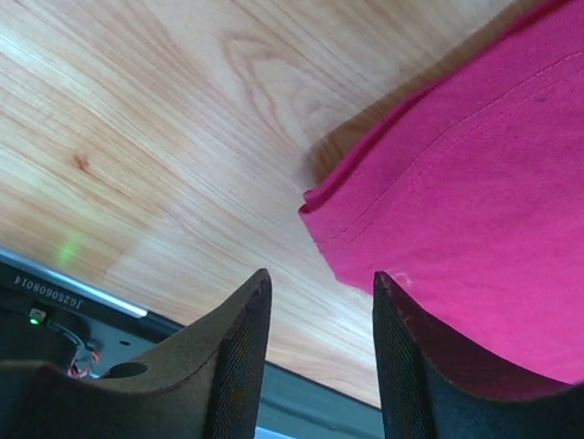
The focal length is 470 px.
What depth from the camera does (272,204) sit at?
0.576ft

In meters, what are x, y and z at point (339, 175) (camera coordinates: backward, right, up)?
(-0.147, 0.015, 0.014)

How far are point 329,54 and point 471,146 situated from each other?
5.1 centimetres

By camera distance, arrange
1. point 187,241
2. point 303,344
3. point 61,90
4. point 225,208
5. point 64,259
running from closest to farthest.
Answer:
1. point 61,90
2. point 225,208
3. point 187,241
4. point 64,259
5. point 303,344

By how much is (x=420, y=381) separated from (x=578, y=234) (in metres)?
0.125

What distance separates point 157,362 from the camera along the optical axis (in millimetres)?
80

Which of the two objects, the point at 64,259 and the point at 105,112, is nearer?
the point at 105,112

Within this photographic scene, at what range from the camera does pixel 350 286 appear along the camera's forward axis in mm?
202

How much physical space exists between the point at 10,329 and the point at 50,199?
85 millimetres

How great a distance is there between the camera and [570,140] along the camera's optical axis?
13.2cm

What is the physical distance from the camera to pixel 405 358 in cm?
9.0

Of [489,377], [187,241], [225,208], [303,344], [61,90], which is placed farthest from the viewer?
[303,344]

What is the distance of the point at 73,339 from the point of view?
0.856 feet

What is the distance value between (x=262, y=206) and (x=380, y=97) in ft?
0.217

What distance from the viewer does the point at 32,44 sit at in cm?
13.2

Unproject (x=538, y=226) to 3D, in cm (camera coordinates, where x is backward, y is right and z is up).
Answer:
(-16.5, 9.1, -0.2)

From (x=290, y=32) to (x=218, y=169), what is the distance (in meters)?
0.060

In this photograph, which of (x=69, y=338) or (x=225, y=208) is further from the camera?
(x=69, y=338)

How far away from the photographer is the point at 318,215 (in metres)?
0.157

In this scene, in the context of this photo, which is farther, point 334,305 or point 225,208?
point 334,305

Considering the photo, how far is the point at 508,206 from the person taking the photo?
0.519 ft

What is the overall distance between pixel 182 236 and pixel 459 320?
0.451 feet

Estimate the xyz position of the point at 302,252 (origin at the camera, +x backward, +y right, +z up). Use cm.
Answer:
(-19.9, 0.5, -1.4)
